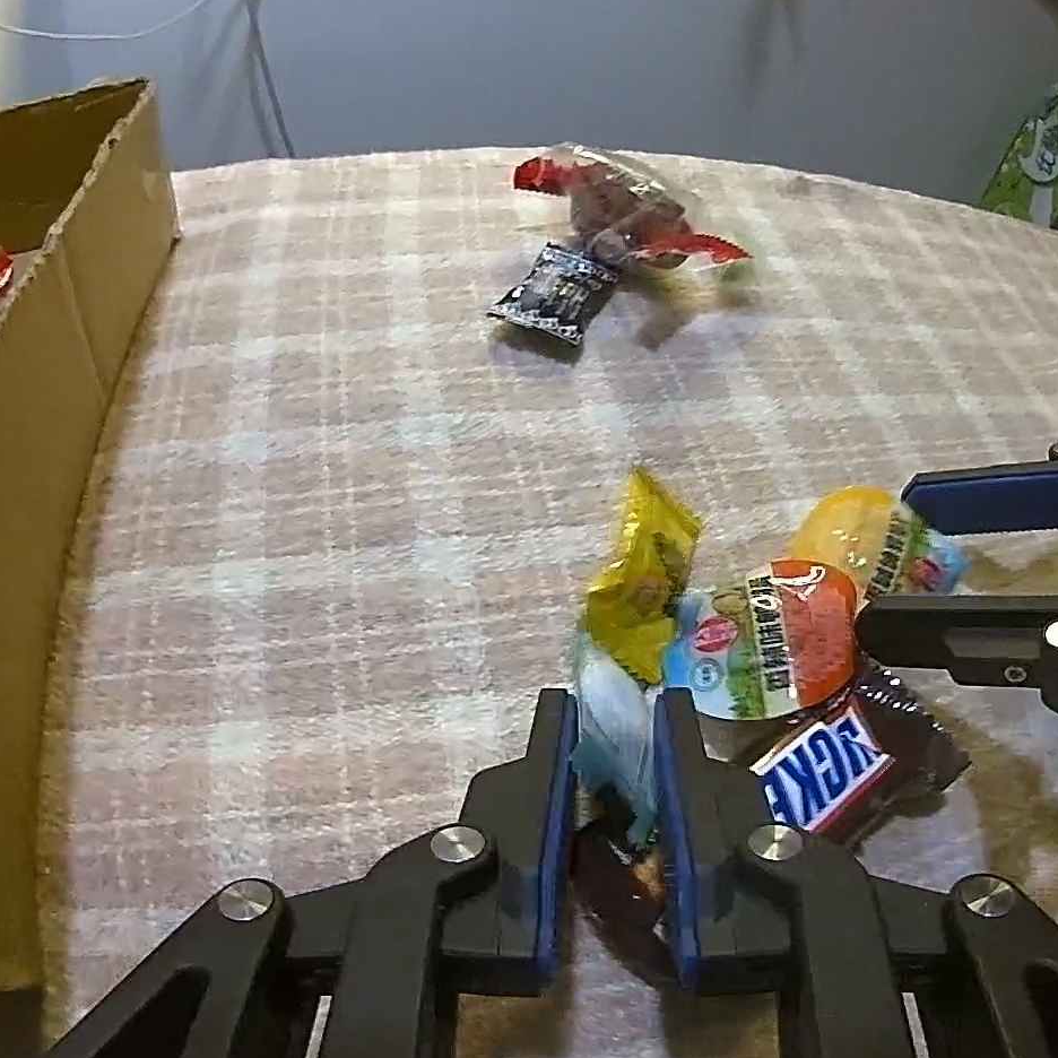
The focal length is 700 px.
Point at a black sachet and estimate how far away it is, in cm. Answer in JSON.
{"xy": [548, 301], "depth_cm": 20.2}
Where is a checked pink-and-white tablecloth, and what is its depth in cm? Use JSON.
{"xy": [313, 412], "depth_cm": 17.2}
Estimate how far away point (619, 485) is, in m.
0.179
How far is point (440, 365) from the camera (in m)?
0.191
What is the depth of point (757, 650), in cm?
13.8
